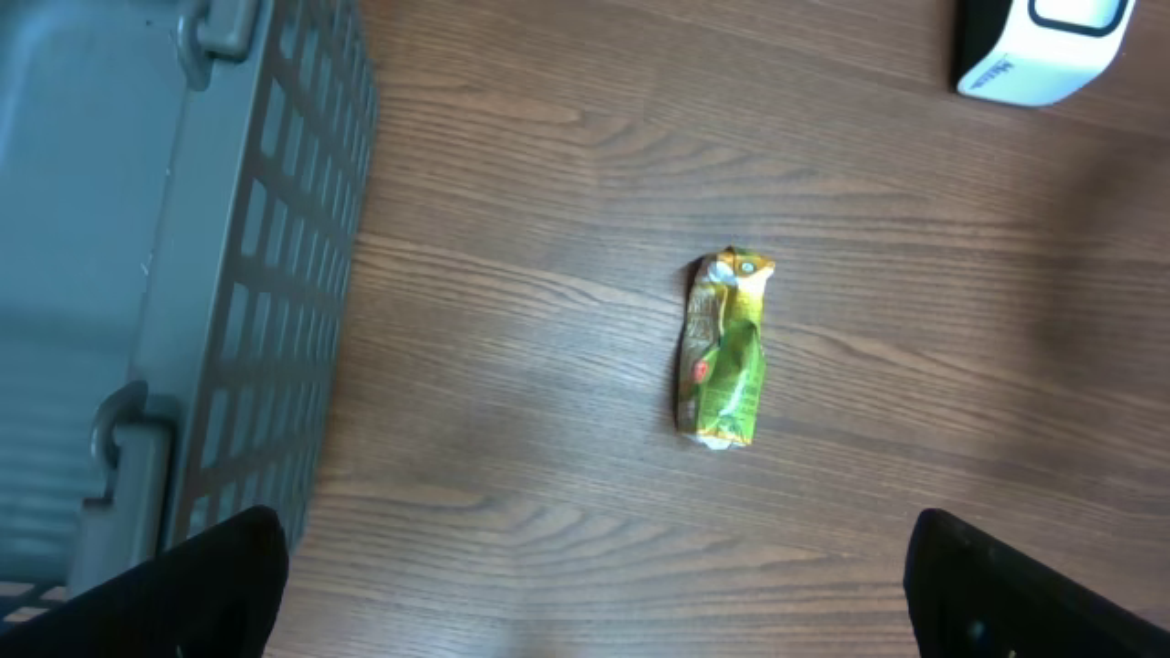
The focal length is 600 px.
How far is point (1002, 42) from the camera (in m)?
0.419
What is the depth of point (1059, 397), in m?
0.464
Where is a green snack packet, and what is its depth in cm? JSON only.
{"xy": [721, 350], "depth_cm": 39.5}
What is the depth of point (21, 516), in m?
0.372
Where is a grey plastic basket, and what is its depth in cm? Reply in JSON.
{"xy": [185, 156], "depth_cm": 17.4}
